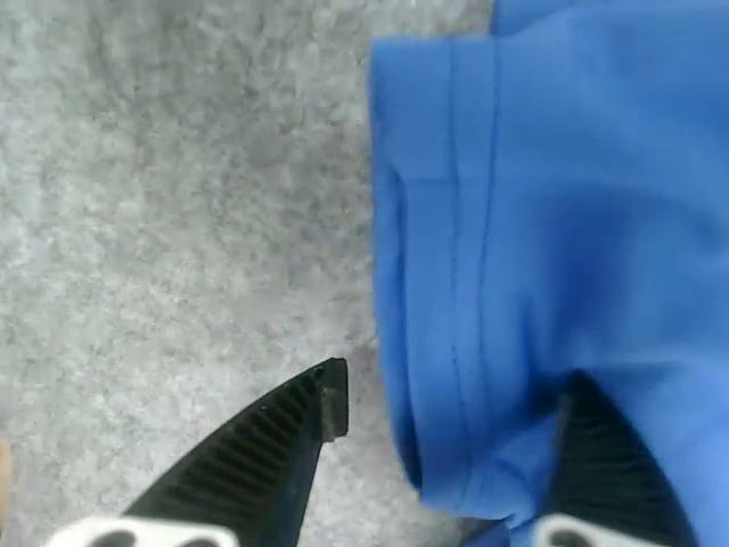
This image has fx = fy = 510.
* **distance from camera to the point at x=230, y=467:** 0.09 meters
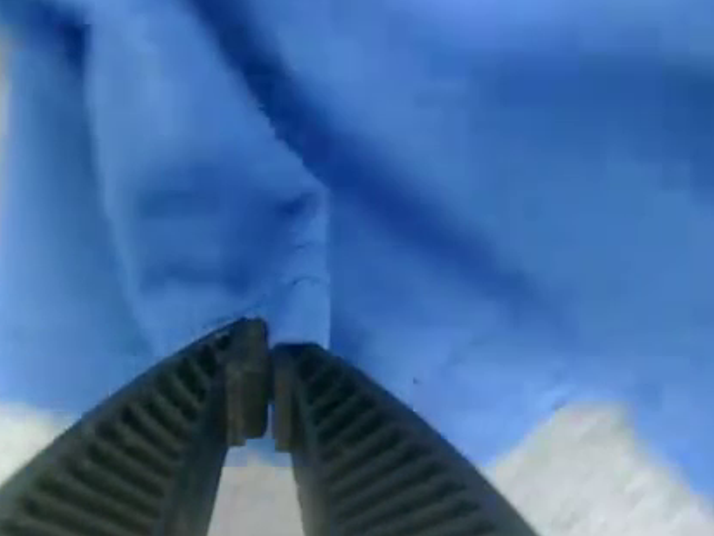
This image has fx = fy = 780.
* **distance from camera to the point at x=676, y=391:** 0.17 meters
